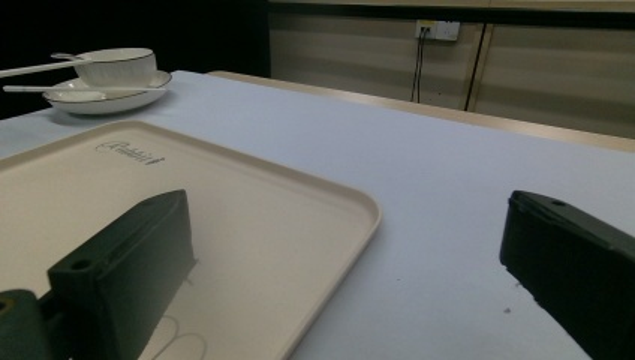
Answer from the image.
Prompt: Tell me the distance from the viewpoint to the spot at pixel x=553, y=192. Answer in millimetres. Roughly is fine. Just the number.
Response: 297

Prompt: What's the camera depth reading for the spot at pixel x=187, y=120, in millimetres? Roughly is fine. Just the number.
Response: 451

Prompt: Which has the larger depth value, the spot at pixel x=360, y=20 or the spot at pixel x=315, y=204?
Response: spot at pixel x=360, y=20

Prompt: Range to the spot at pixel x=524, y=336, in millimetres? Roughly is fine. Just the number.
Response: 180

Prompt: Depth to the spot at pixel x=512, y=83, please. Answer in millimetres. Roughly is fine. Just the number.
Response: 1347

